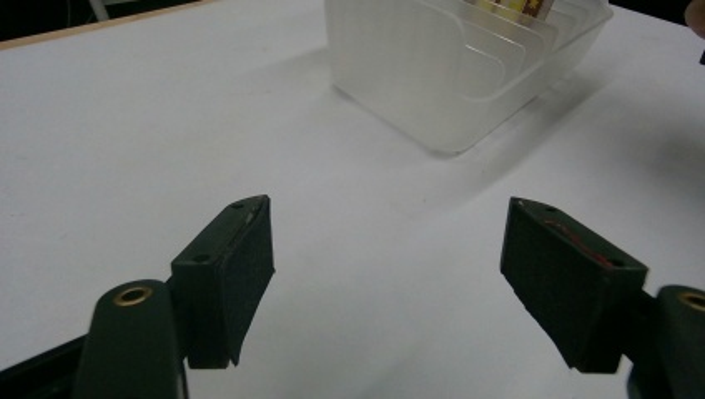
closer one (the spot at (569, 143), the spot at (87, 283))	spot at (87, 283)
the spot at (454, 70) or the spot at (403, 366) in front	spot at (403, 366)
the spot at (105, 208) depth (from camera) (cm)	20
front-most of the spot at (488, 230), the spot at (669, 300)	spot at (669, 300)
